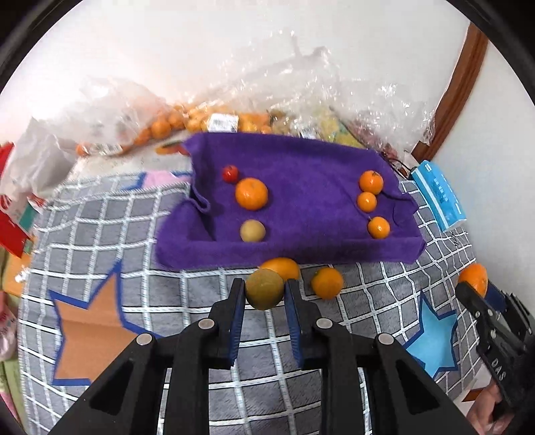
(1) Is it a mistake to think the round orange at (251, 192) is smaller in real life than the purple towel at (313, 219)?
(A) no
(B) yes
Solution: A
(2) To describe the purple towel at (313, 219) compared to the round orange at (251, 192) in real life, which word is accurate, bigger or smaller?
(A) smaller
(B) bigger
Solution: B
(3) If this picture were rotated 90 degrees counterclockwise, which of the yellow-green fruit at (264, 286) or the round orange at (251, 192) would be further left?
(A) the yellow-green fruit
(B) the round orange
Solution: B
